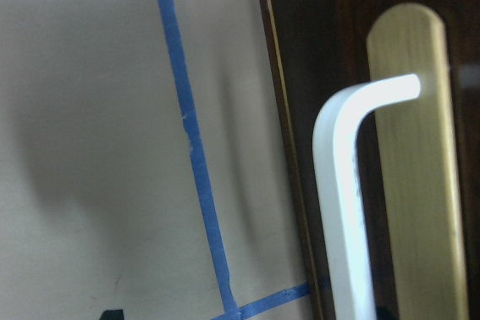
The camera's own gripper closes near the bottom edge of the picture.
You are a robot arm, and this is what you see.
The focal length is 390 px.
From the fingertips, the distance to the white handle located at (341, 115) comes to 8.8 cm.
